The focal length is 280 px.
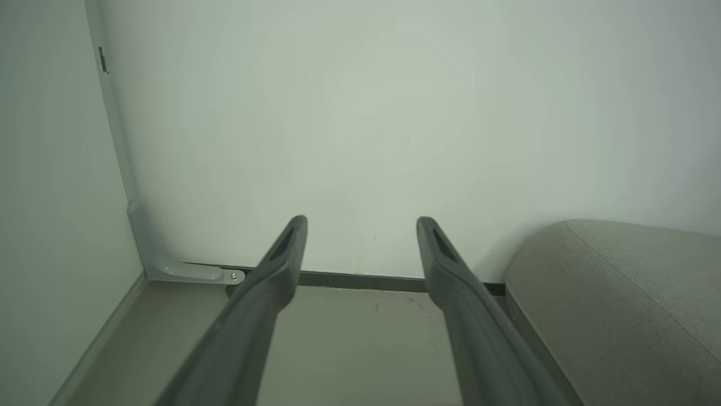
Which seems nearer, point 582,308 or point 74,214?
point 74,214

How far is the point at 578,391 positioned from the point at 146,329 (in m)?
0.865

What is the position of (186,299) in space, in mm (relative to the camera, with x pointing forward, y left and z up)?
(631, 412, -194)

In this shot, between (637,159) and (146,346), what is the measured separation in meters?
1.158

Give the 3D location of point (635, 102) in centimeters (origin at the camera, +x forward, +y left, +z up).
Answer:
(54.2, -57.8, 24.1)

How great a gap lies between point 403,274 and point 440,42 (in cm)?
54.7

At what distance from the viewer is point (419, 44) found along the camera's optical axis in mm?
463

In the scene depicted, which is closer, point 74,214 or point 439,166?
point 74,214

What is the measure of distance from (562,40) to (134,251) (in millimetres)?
929

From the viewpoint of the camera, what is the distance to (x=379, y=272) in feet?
2.423

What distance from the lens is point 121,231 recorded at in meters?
0.503

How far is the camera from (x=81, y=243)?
16.26 inches

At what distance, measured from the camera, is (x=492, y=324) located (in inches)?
2.81

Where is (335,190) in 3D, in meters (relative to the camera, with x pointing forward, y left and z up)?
(0.596, 0.056, 0.058)

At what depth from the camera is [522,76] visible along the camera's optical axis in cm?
50.4

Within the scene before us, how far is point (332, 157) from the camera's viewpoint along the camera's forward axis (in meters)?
0.557

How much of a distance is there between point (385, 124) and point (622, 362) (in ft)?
1.910

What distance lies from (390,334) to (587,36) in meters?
0.728

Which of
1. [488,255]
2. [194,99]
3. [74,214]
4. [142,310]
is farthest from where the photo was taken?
[488,255]

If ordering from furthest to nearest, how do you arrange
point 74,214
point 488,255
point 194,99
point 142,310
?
point 488,255, point 142,310, point 194,99, point 74,214

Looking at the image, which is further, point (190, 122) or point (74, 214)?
point (190, 122)

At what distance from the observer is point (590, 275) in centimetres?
51.1

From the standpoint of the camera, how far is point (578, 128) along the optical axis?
22.27 inches
